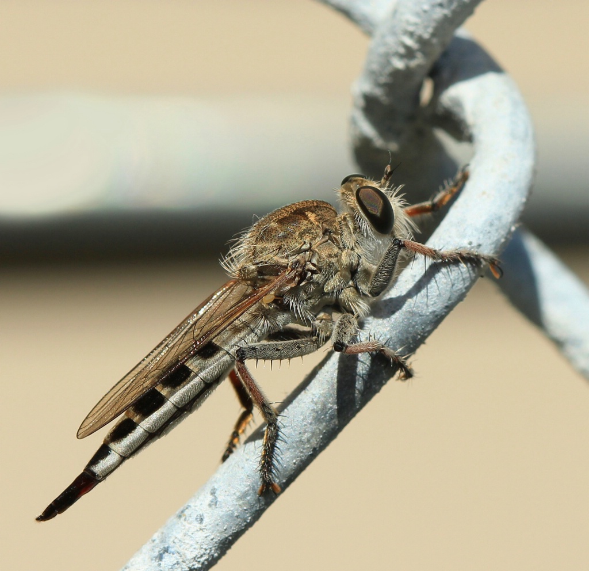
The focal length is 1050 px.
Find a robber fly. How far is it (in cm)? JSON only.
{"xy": [270, 317], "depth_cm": 5.4}
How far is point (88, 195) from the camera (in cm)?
6.1
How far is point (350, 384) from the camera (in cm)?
3.8
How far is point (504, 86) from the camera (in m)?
0.042
